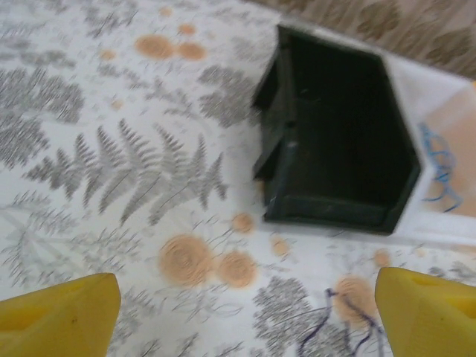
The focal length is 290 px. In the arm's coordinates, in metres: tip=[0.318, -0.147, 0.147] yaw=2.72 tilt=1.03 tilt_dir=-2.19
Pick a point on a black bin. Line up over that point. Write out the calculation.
Black bin: pixel (335, 142)
Going straight down, the gripper lands at: (186, 322)
Error right in the picture ≈ 0.149 m
Error up in the picture ≈ 0.185 m
Picture right, in the arm's axes = (cos(yaw), sin(yaw)) = (cos(2.72), sin(2.72)) = (-0.912, 0.409)
Picture up, in the arm's axes = (-sin(yaw), cos(yaw)) = (-0.409, -0.912)
Move = error right × picture right + error up × picture up = 0.149 × (-0.912, 0.409) + 0.185 × (-0.409, -0.912) = (-0.212, -0.108) m
New position = tip + move = (0.318, -0.147) + (-0.212, -0.108) = (0.106, -0.255) m
Distance to move = √((-0.212)² + (-0.108)²) = 0.238 m
Lined up to begin with (within 0.02 m)? 0.238 ≥ 0.02, so no
